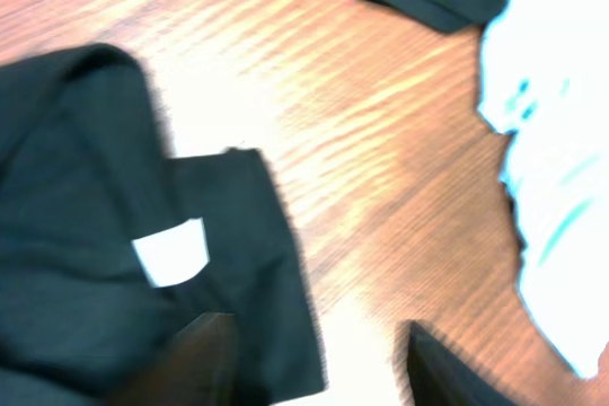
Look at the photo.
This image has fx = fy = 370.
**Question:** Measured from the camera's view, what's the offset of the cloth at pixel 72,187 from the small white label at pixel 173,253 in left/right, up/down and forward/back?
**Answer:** 33 mm to the left, 31 mm up, 24 mm back

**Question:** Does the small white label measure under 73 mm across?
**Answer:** yep

